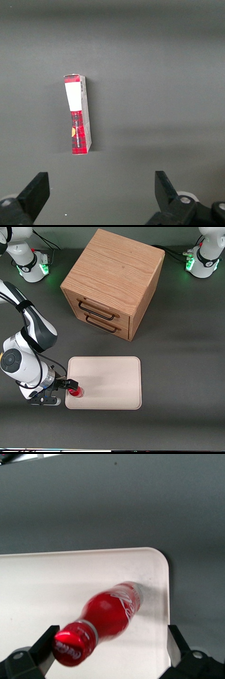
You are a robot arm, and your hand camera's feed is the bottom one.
### I want the one farther from the camera, the bottle at pixel (106,617) or the tray at pixel (27,590).
the tray

### Looking at this photo, is point (27,531) or point (138,623) farther from where the picture was taken?
point (27,531)

### point (199,544) or point (12,488) nearer to camera
point (199,544)

